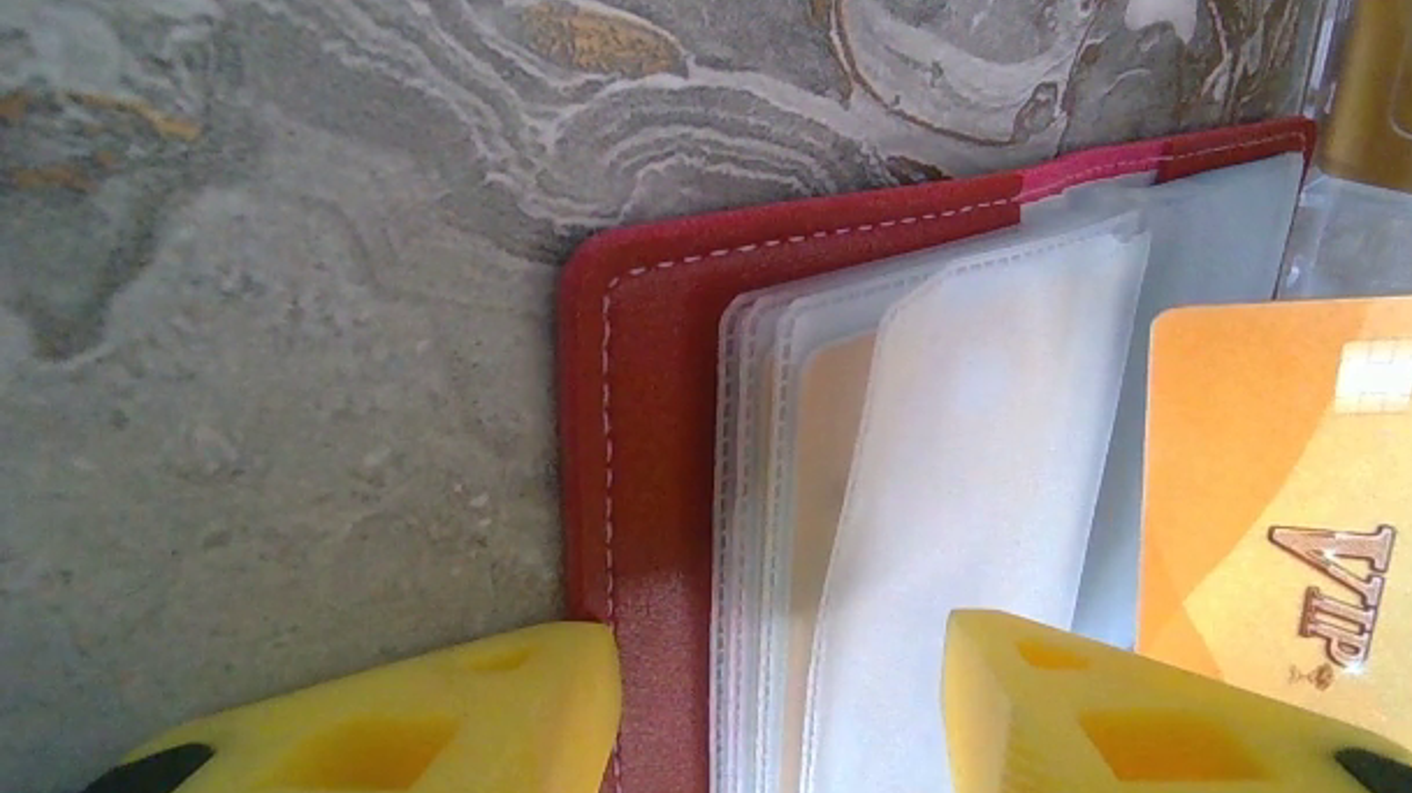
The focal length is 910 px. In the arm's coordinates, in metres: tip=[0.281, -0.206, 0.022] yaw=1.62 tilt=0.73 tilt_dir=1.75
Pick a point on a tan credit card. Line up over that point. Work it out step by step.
Tan credit card: pixel (1311, 566)
Going straight down, the gripper lands at: (764, 660)
Offset right in the image ≈ 0.077 m
Offset up in the image ≈ -0.011 m (as if seen from straight overhead; perspective puts the point's pixel above the landing spot)
Image right, in the arm's axes = (cos(yaw), sin(yaw)) = (cos(1.62), sin(1.62)) = (-0.049, 0.999)
Image up, in the arm's axes = (-sin(yaw), cos(yaw)) = (-0.999, -0.049)
Move = offset right × image right + offset up × image up = 0.077 × (-0.049, 0.999) + (-0.011) × (-0.999, -0.049) = (0.007, 0.077) m
New position = tip + move = (0.281, -0.206) + (0.007, 0.077) = (0.288, -0.129) m
Length of the move = √(0.007² + 0.077²) = 0.077 m
Lined up before the move (within 0.02 m)? 0.077 ≥ 0.02, so no
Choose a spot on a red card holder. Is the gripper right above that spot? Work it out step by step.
Red card holder: pixel (645, 288)
Going straight down, the gripper lands at: (764, 660)
Offset right in the image ≈ -0.007 m
Offset up in the image ≈ 0.040 m
Image right, in the arm's axes = (cos(yaw), sin(yaw)) = (cos(1.62), sin(1.62)) = (-0.049, 0.999)
Image up, in the arm's axes = (-sin(yaw), cos(yaw)) = (-0.999, -0.049)
Move = offset right × image right + offset up × image up = -0.007 × (-0.049, 0.999) + 0.040 × (-0.999, -0.049) = (-0.040, -0.009) m
New position = tip + move = (0.281, -0.206) + (-0.040, -0.009) = (0.241, -0.215) m
Length of the move = √((-0.040)² + (-0.009)²) = 0.041 m
Lined up (within 0.02 m)? 0.041 ≥ 0.02, so no
